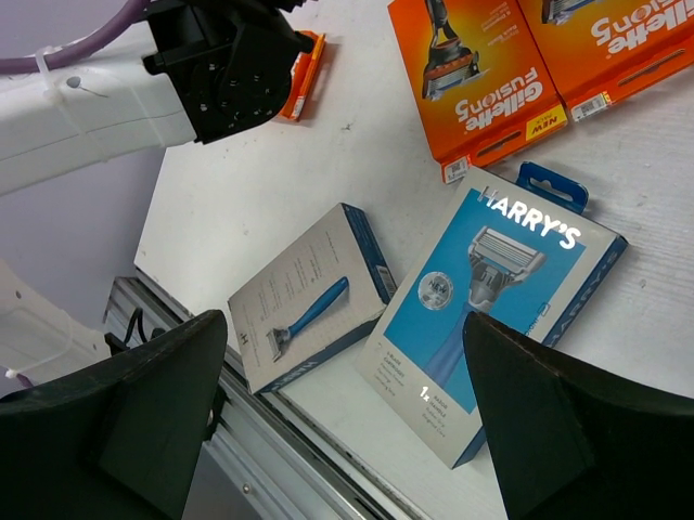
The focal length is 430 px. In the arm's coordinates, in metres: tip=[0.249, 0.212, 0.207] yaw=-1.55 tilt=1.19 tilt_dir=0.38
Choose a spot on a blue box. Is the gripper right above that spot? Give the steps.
Blue box: pixel (514, 255)
Going straight down, the gripper lands at: (534, 325)
Offset right in the picture ≈ 0.002 m
Offset up in the picture ≈ 0.046 m
Picture right, in the arm's axes = (cos(yaw), sin(yaw)) = (cos(-1.55), sin(-1.55)) = (0.021, -1.000)
Picture up, in the arm's axes = (-sin(yaw), cos(yaw)) = (1.000, 0.021)
Move = offset right × picture right + offset up × picture up = 0.002 × (0.021, -1.000) + 0.046 × (1.000, 0.021) = (0.046, -0.001) m
Goal = tip + move = (0.249, 0.212) + (0.046, -0.001) = (0.295, 0.211) m
Distance to move = √(0.046² + (-0.001)²) = 0.046 m
Lined up (within 0.02 m)? 0.046 ≥ 0.02, so no
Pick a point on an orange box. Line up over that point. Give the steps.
Orange box: pixel (485, 94)
Going straight down, the gripper lands at: (534, 325)
Offset right in the picture ≈ -0.014 m
Offset up in the picture ≈ 0.175 m
Picture right, in the arm's axes = (cos(yaw), sin(yaw)) = (cos(-1.55), sin(-1.55)) = (0.021, -1.000)
Picture up, in the arm's axes = (-sin(yaw), cos(yaw)) = (1.000, 0.021)
Move = offset right × picture right + offset up × picture up = -0.014 × (0.021, -1.000) + 0.175 × (1.000, 0.021) = (0.175, 0.018) m
Goal = tip + move = (0.249, 0.212) + (0.175, 0.018) = (0.424, 0.230) m
Distance to move = √(0.175² + 0.018²) = 0.176 m
Lined up to begin with (within 0.02 m)? 0.176 ≥ 0.02, so no
